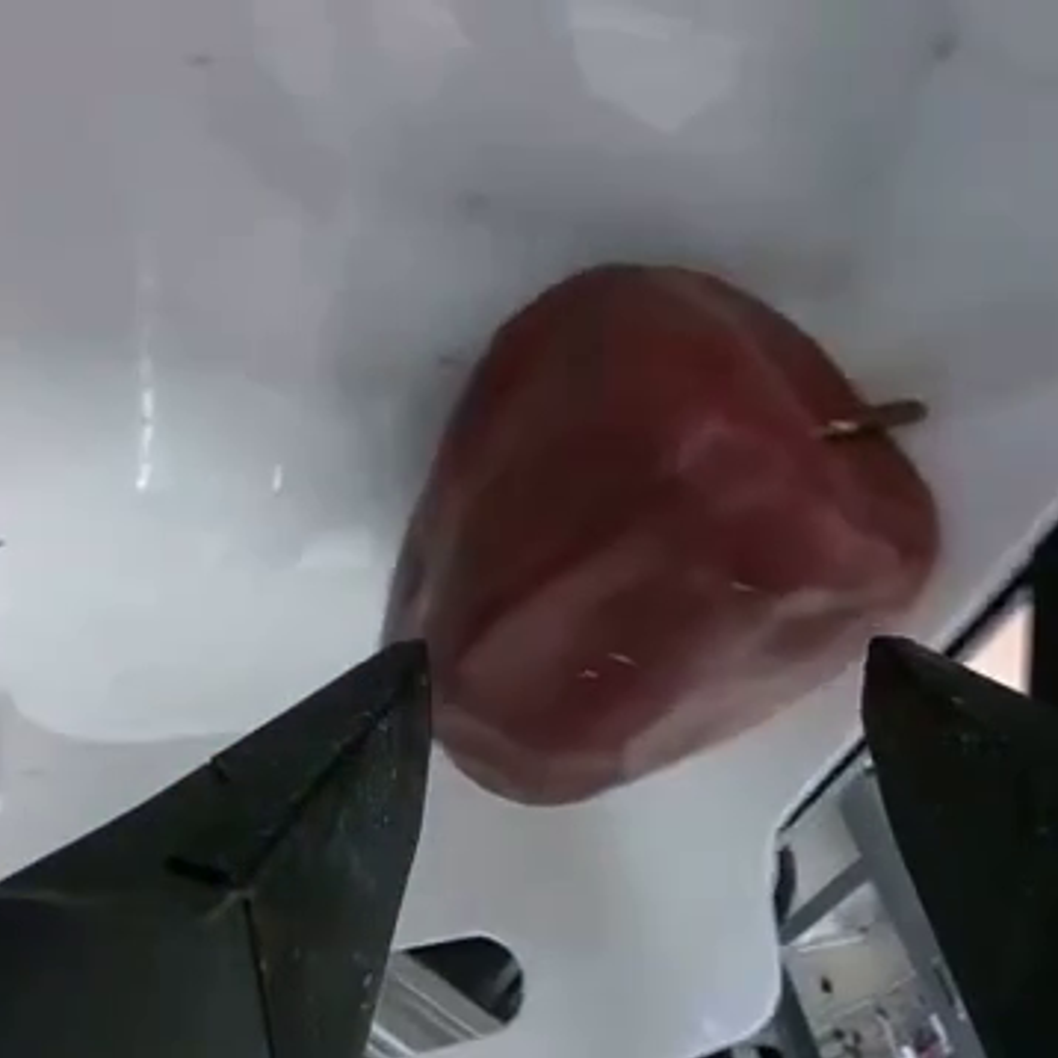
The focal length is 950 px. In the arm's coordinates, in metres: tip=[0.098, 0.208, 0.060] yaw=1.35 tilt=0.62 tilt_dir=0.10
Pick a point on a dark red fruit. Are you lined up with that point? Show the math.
Dark red fruit: pixel (657, 548)
Where the gripper would land if it went straight down: (650, 590)
Error right in the picture ~ 0.001 m
Error up in the picture ~ 0.004 m
Picture right, in the arm's axes = (cos(yaw), sin(yaw)) = (cos(1.35), sin(1.35)) = (0.219, 0.976)
Picture up, in the arm's axes = (-sin(yaw), cos(yaw)) = (-0.976, 0.219)
Move = error right * picture right + error up * picture up = 0.001 * (0.219, 0.976) + 0.004 * (-0.976, 0.219) = (-0.004, 0.002) m
Goal = tip + move = (0.098, 0.208) + (-0.004, 0.002) = (0.094, 0.210) m
Distance to move = sqrt((-0.004)**2 + 0.002**2) = 0.004 m
Lined up (within 0.02 m)? 0.004 < 0.02, so yes
